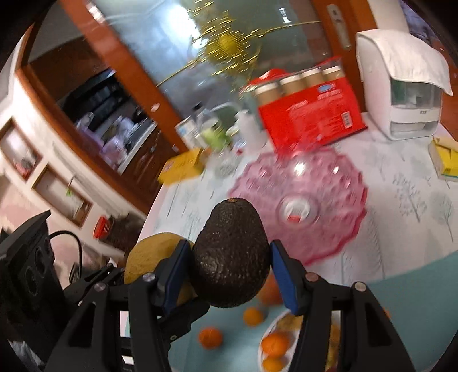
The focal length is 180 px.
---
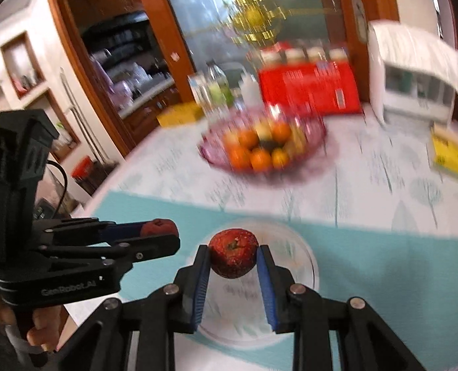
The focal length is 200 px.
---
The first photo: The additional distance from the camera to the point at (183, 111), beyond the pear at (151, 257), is fifty centimetres.
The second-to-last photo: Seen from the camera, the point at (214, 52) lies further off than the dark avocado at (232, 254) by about thirty-one centimetres.
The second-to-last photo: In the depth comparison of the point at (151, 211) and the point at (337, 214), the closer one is the point at (337, 214).
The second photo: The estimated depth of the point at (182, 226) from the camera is thirty-seven centimetres.
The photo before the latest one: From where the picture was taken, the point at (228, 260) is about ten centimetres away.
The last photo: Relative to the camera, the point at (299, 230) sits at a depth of thirty centimetres.
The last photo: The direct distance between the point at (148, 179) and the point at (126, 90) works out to one hundred twenty-nine centimetres.
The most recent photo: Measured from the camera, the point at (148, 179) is fifty-three centimetres away.
